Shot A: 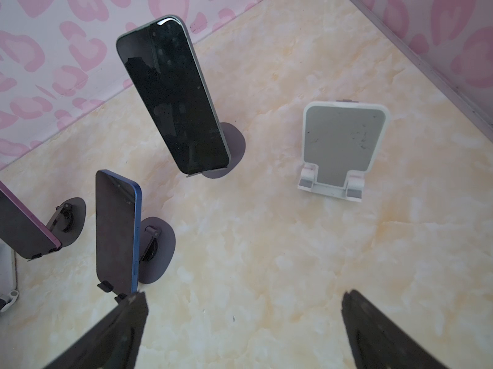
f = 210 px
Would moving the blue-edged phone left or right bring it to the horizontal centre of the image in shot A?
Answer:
right
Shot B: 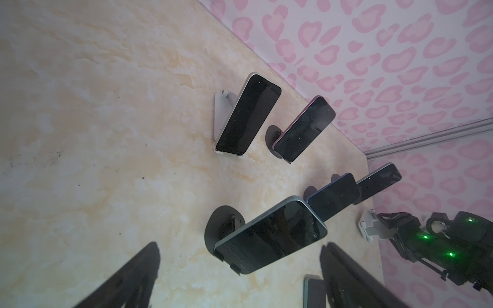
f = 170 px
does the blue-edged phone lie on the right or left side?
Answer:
right
